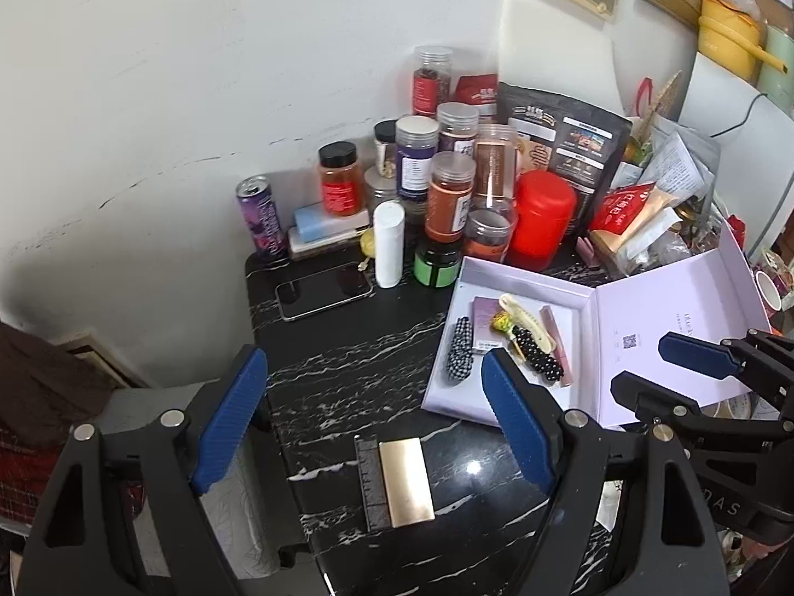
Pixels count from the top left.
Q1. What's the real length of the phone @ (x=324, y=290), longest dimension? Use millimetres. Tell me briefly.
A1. around 145mm

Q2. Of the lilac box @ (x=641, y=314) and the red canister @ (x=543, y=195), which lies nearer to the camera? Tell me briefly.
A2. The lilac box is closer to the camera.

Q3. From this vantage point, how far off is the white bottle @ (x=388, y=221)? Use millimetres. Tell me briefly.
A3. Its depth is about 436mm.

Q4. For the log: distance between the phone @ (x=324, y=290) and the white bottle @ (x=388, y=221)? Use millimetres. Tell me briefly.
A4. Approximately 159mm.

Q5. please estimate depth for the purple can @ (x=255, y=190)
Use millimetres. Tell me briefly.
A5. Somewhere near 476mm.

